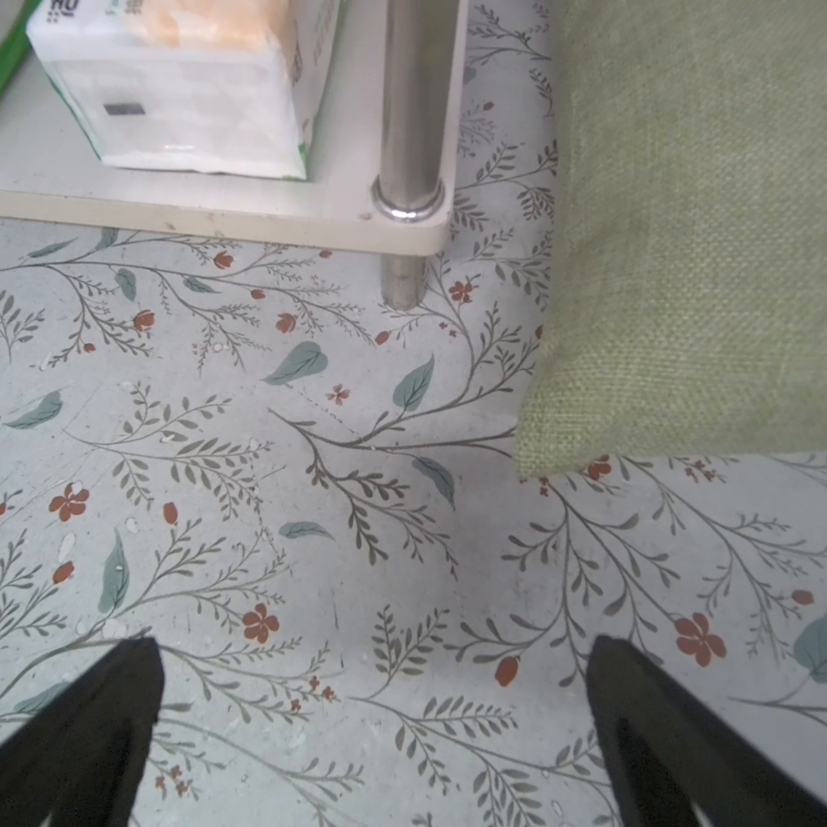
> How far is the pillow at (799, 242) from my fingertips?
Approx. 6.2 inches.
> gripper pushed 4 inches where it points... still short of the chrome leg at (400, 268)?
Yes.
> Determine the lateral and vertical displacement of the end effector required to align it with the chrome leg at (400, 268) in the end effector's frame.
0.5 inches right; 1.7 inches up.
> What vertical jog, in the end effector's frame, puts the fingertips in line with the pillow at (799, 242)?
2.7 inches up.
